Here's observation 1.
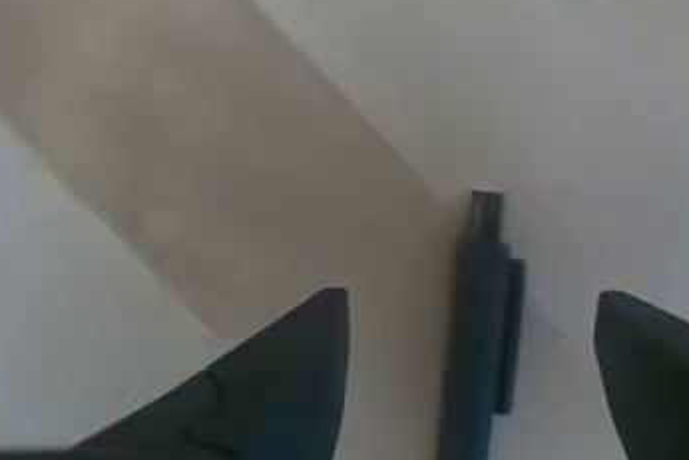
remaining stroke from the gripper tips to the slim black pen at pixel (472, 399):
6 millimetres
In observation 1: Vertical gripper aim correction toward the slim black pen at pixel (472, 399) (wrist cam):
down
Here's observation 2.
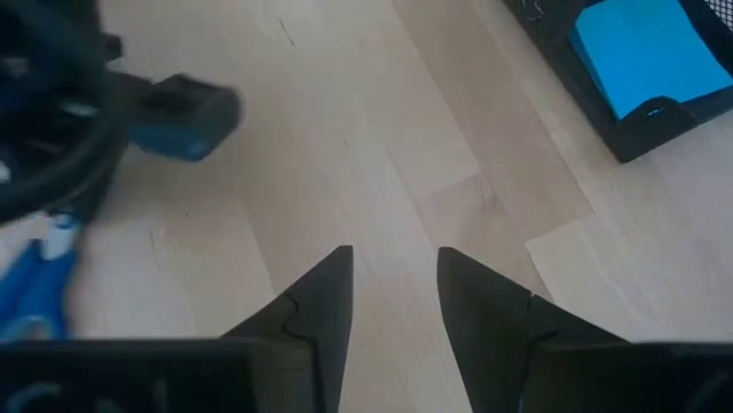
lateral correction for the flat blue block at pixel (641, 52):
right
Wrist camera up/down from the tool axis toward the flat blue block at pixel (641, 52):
up
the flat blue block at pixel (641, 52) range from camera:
222 millimetres
